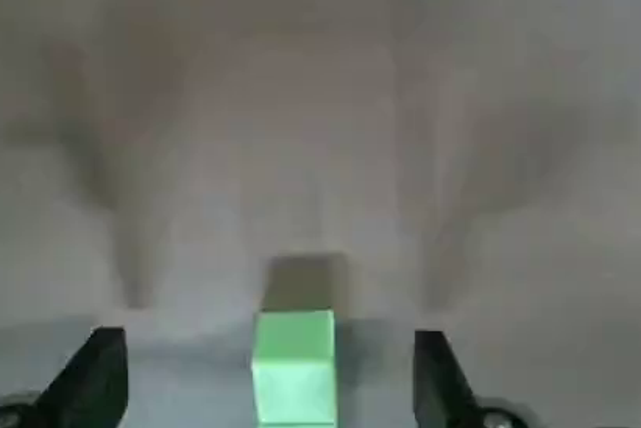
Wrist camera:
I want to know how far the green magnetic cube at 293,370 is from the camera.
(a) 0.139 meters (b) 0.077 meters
a
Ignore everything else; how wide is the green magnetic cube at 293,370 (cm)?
1.9 centimeters.
